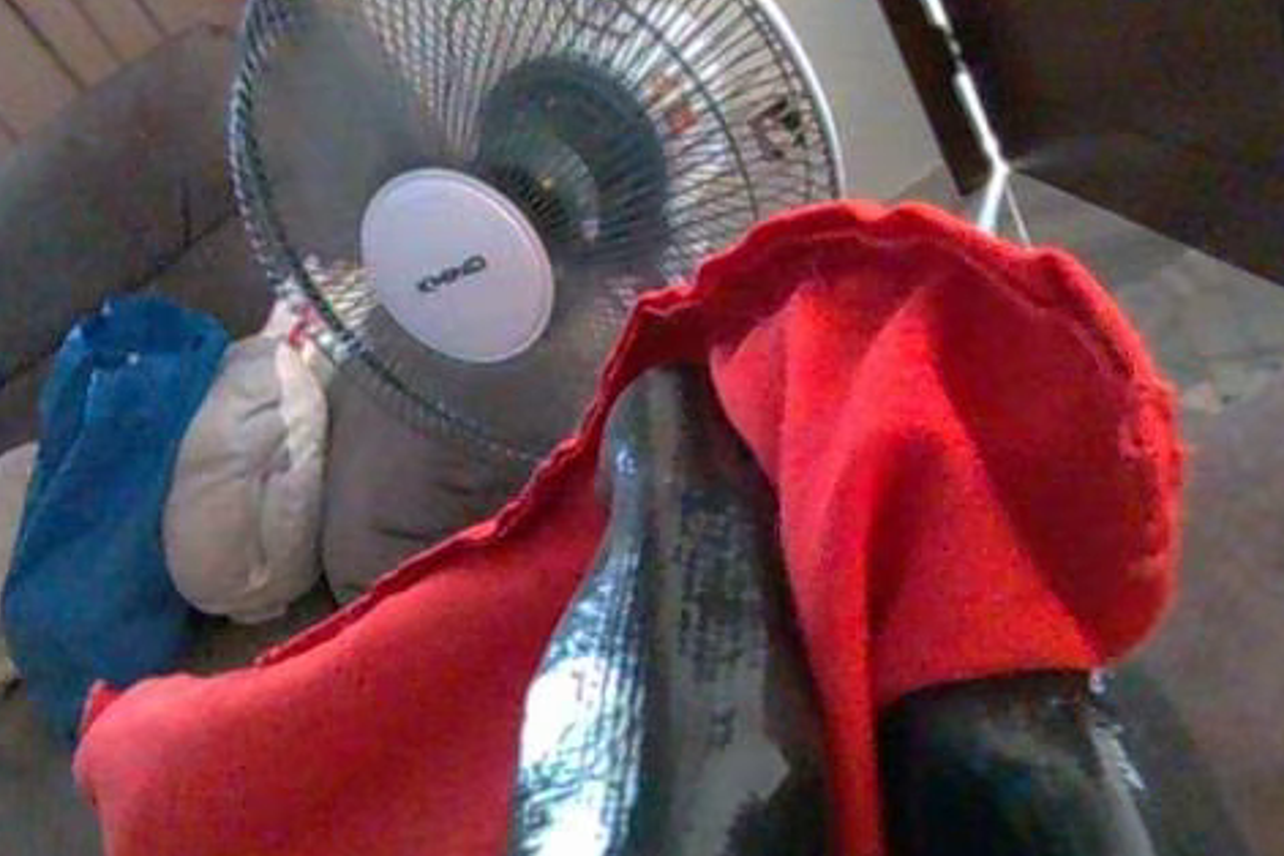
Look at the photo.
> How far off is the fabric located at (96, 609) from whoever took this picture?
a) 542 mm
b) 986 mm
b)
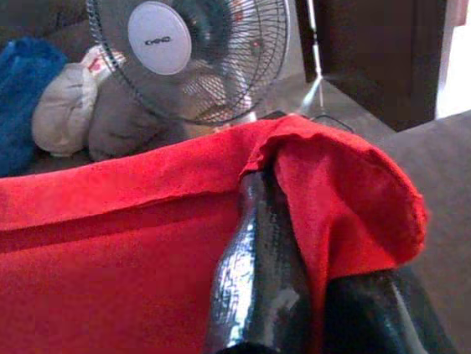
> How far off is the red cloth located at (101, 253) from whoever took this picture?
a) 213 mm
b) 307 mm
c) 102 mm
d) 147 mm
c)
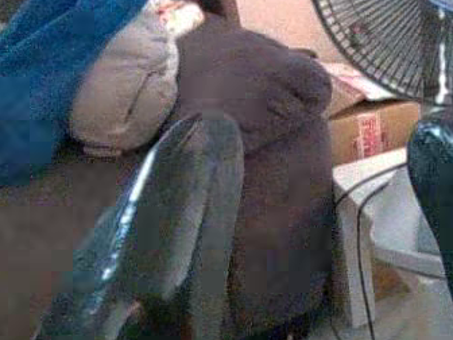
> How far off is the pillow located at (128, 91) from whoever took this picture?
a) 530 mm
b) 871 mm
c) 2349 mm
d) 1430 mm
b)
